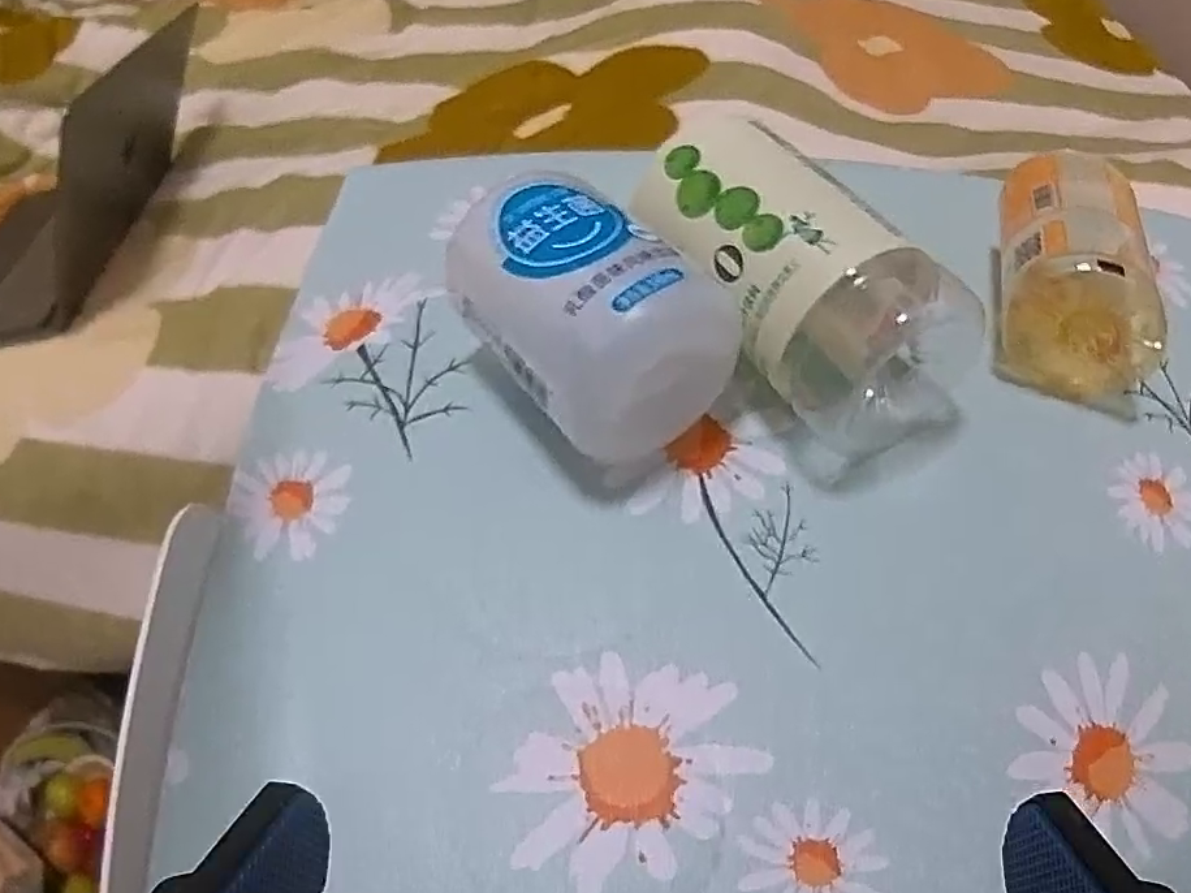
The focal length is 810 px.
Prompt: How far into the scene is the white bottle at (x=607, y=328), counting from the camera (millimeters)? Answer in a sentence.
Response: It's 194 millimeters away.

Prompt: Let me know whether the white bottle at (x=607, y=328) exceeds 100 millimeters in width. (Y/N)
Response: N.

